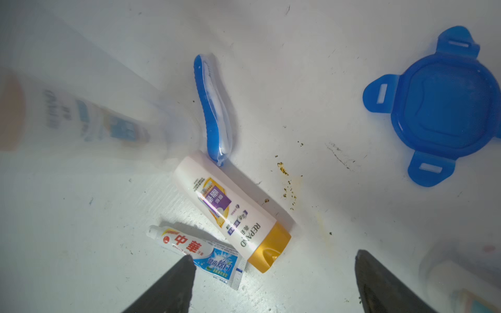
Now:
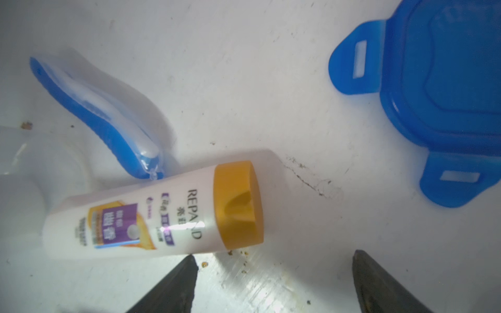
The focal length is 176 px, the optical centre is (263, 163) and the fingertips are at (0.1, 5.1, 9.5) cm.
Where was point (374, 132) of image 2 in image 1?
[385, 136]
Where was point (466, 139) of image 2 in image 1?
[436, 147]
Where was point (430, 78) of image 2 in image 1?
[420, 111]
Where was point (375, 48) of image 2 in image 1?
[391, 89]
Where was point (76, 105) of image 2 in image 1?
[205, 98]
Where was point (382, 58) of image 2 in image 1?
[394, 95]
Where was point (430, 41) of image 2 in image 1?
[422, 91]
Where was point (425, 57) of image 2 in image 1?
[418, 99]
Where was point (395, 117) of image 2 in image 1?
[398, 129]
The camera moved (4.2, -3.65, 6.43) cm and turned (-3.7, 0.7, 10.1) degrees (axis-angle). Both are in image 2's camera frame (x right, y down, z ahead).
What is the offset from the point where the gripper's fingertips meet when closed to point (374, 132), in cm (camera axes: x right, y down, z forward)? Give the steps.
Same point in image 1: (385, 136)
Lens distortion: small
Corrected for the turn = (385, 136) rotated by (3.7, -0.7, -10.1) degrees = (376, 103)
Shift in y = 103 - 132 = -29 px
Pixels from centre = 103 - 163 = -60 px
Depth = (focal length * move down - pixels from centre * move ahead) / shift = (176 * (-3.65) - (-60) * 6.43) / (-29) = (-642.4 - (-385.8)) / (-29) = -256.6 / (-29) = 8.8 cm
Right of the camera = (x - centre x) * depth / focal length = (374 - 263) * 8.8 / 176 = 5.6 cm
Down from the camera = (y - centre y) * depth / focal length = (132 - 163) * 8.8 / 176 = -1.6 cm
Offset = (right, down, depth) - fingertips = (5.6, -1.6, 8.8) - (0.1, 5.1, 9.5) = (5.5, -6.7, -0.7) cm
Would closing now pinch that exact spot? no
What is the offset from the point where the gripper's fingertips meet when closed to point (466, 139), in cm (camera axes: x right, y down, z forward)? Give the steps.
Same point in image 1: (436, 147)
Lens distortion: small
Corrected for the turn = (436, 147) rotated by (3.7, -0.7, -10.1) degrees = (428, 106)
Shift in x = 428 - 466 = -38 px
Pixels from centre = 428 - 263 = 165 px
Depth = (focal length * move right - pixels from centre * move ahead) / shift = (176 * 4.2 - 165 * 6.43) / (-38) = (739.2 - 1060.95) / (-38) = -321.75 / (-38) = 8.5 cm
Right of the camera = (x - centre x) * depth / focal length = (466 - 263) * 8.5 / 176 = 9.8 cm
Down from the camera = (y - centre y) * depth / focal length = (139 - 163) * 8.5 / 176 = -1.2 cm
Offset = (right, down, depth) - fingertips = (9.8, -1.2, 8.5) - (0.1, 5.1, 9.5) = (9.7, -6.3, -1.0) cm
Would closing now pinch that exact spot? no
